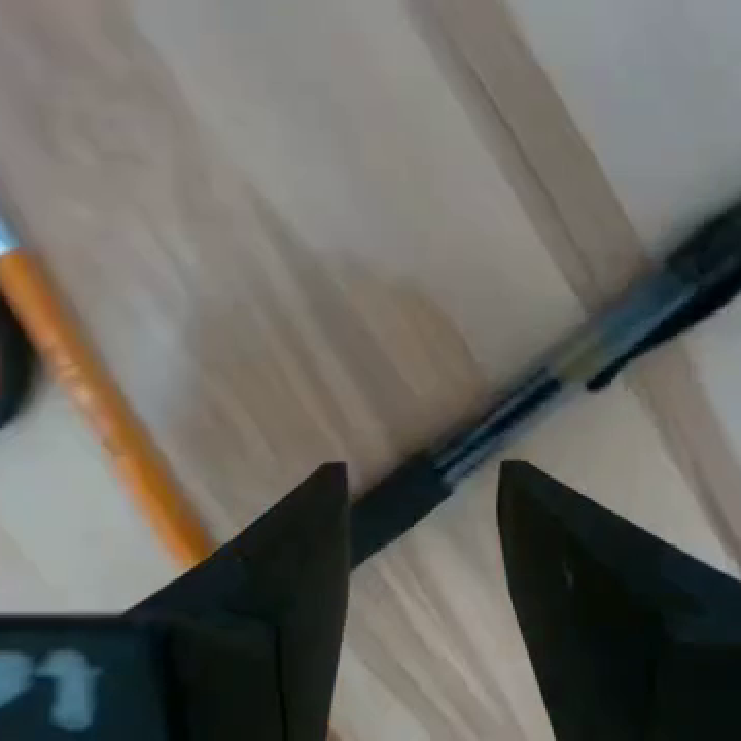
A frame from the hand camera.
**Is the gripper more to the left than the black pen near (591, 371) is?**
Yes

**Along the approach vector, what's the offset from the TCP to the black pen near (591, 371)? Roughly is fine.**
Something like 3 cm.

**Give the up/down error between the gripper's forward axis and the black pen near (591, 371), measured in the wrist camera view. Roughly is fine.**
Moving 1 cm up aligns it.

